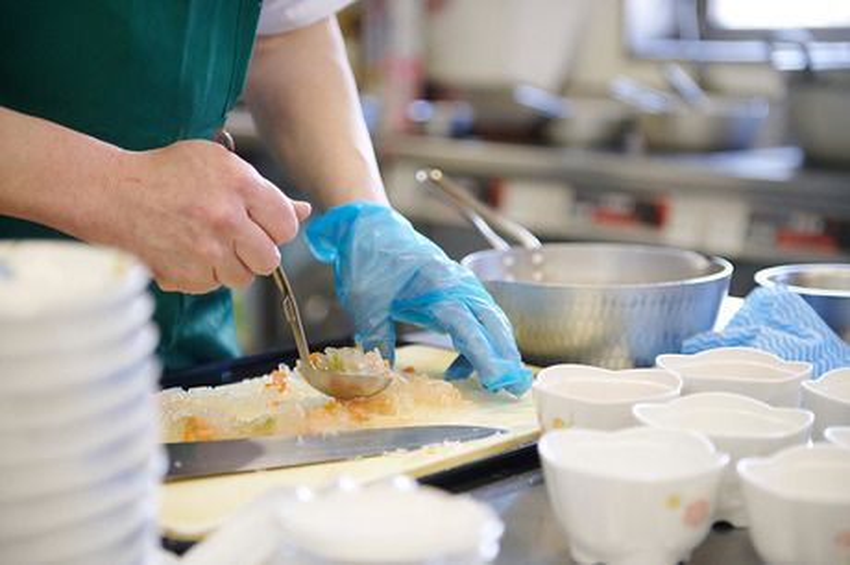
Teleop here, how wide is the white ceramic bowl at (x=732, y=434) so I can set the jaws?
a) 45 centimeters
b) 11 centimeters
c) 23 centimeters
b)
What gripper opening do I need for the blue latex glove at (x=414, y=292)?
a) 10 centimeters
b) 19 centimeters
a)
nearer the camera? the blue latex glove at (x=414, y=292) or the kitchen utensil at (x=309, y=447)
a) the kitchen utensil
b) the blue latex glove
a)
